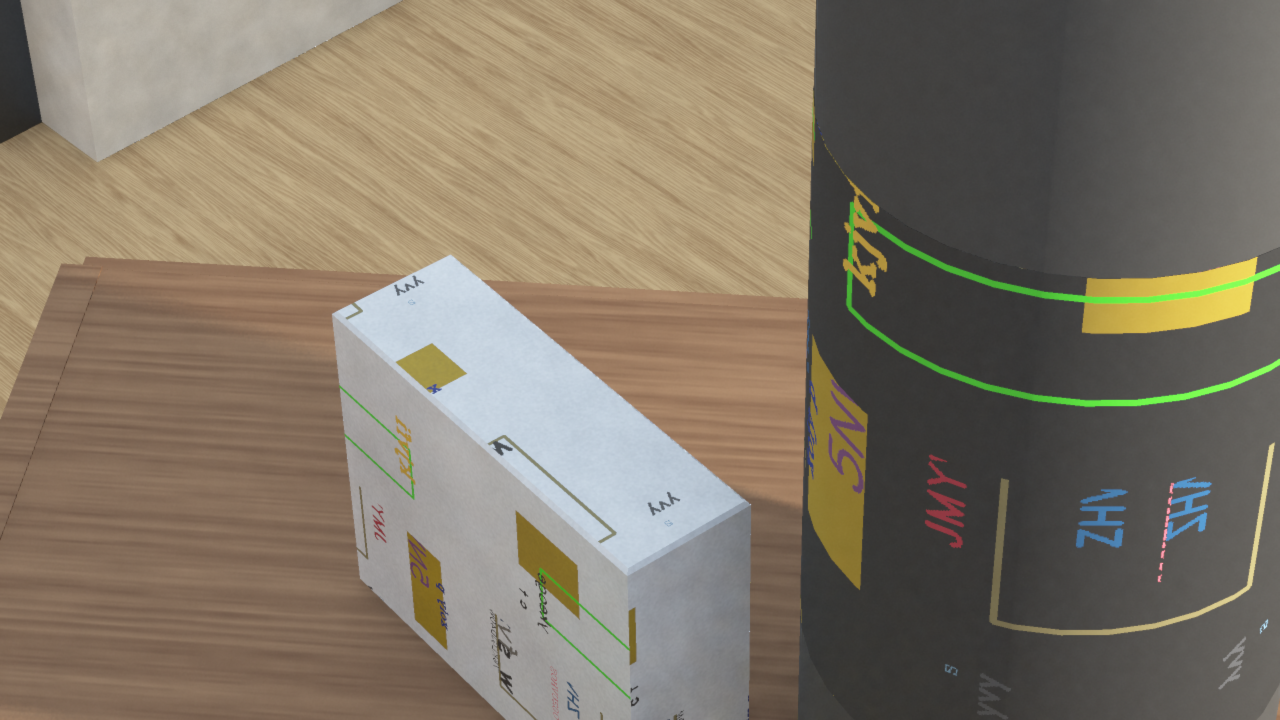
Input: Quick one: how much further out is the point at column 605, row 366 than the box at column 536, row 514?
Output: Around 0.130 m, I think.
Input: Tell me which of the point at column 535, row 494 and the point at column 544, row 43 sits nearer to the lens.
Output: The nearer one is the point at column 535, row 494.
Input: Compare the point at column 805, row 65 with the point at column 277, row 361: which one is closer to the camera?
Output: Going with the point at column 277, row 361.
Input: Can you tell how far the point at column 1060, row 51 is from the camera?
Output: Depth: 0.433 m.
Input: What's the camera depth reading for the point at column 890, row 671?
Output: Depth: 0.531 m.
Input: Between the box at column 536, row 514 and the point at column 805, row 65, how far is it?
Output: Somewhere around 2.427 m.
